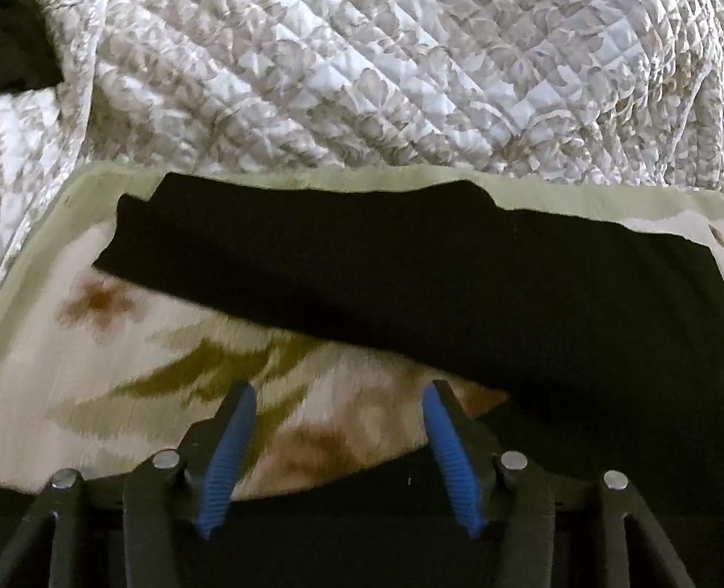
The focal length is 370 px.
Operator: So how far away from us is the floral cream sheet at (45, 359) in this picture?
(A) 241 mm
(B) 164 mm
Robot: B
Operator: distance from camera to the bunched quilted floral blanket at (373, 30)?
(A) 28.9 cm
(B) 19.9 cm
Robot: A
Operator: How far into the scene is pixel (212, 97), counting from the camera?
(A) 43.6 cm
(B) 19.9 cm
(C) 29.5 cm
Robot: C
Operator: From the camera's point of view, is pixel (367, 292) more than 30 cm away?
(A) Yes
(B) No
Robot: B
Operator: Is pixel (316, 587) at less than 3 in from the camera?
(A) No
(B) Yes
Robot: A
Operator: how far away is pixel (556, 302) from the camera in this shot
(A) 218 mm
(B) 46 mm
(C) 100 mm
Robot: A
